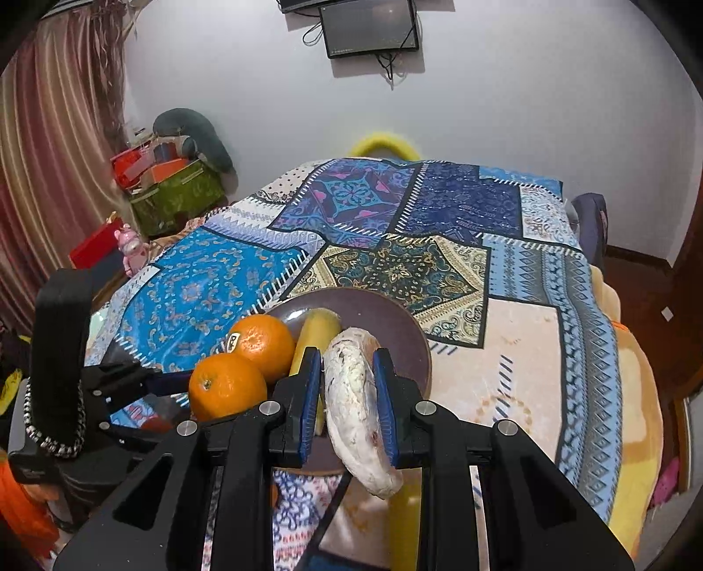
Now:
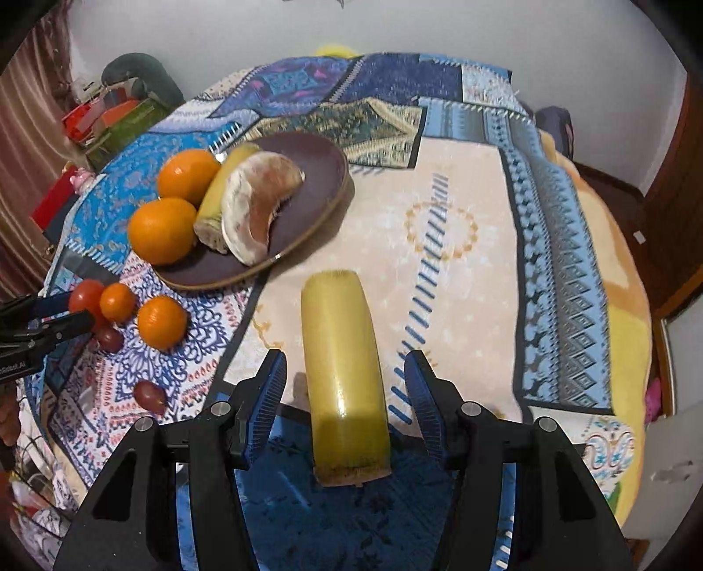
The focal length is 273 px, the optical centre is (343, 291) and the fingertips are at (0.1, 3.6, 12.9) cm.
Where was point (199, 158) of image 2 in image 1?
[276, 331]
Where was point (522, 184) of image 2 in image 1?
[574, 357]
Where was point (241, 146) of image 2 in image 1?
[317, 304]
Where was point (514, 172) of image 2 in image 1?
[568, 342]
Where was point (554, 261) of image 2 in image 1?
[586, 438]
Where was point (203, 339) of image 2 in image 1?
[297, 513]
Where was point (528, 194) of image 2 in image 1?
[577, 368]
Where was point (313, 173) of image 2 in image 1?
[396, 358]
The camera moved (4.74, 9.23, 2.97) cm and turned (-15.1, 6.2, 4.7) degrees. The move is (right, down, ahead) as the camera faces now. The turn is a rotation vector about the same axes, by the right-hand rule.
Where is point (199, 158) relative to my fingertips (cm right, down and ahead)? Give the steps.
Same point in image 1: (276, 331)
Lens distortion: too large to triangulate
Estimated depth ≈ 19.6 cm
Right of the camera ≈ -12.8 cm
Down from the camera ≈ -11.7 cm
Offset = (right, down, depth) − fingertips = (-12.8, -11.7, 19.6) − (0.1, 3.6, 12.9) = (-12.9, -15.3, 6.7) cm
Between the fingers? no
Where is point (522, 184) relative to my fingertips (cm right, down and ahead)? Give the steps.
Same point in image 1: (574, 357)
Lens distortion: too large to triangulate
Estimated depth ≈ 20.0 cm
Right of the camera ≈ 16.8 cm
Down from the camera ≈ -10.0 cm
Offset = (right, down, depth) − fingertips = (16.8, -10.0, 20.0) − (0.1, 3.6, 12.9) = (16.7, -13.6, 7.1) cm
Between the fingers? no
